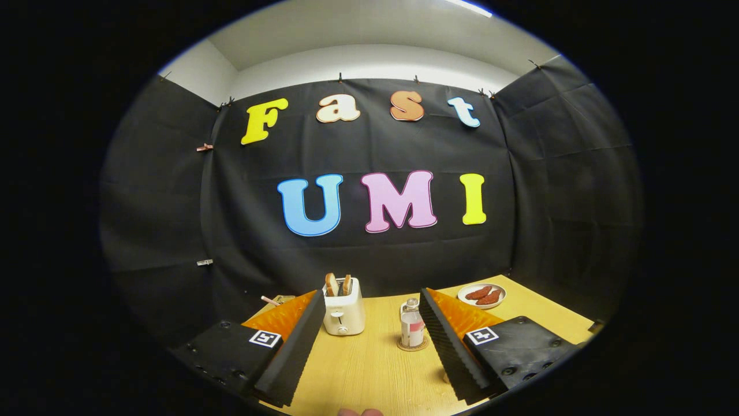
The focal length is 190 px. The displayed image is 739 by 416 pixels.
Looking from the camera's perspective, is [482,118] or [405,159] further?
[482,118]

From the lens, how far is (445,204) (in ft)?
2.945

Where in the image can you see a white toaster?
[343, 312]

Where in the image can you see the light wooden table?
(369, 370)

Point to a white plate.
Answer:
(482, 296)

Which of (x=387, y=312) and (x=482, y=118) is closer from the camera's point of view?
(x=387, y=312)

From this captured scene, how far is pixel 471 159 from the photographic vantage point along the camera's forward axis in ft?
3.078

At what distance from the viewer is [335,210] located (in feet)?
2.712

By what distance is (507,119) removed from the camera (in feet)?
3.059

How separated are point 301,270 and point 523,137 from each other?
1.580 meters

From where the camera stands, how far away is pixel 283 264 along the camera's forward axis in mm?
790

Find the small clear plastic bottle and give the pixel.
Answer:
[411,324]

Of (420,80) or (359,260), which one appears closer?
(359,260)

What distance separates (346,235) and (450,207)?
531 mm

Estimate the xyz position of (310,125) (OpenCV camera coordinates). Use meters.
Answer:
(-0.329, -0.526, 0.828)

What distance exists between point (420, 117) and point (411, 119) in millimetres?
62

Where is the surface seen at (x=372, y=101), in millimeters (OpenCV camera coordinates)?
(-17, -727, 874)

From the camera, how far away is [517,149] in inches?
36.55

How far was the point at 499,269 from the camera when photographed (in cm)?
96.1

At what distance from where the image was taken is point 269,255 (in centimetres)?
78.3

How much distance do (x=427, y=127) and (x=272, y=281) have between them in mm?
1230
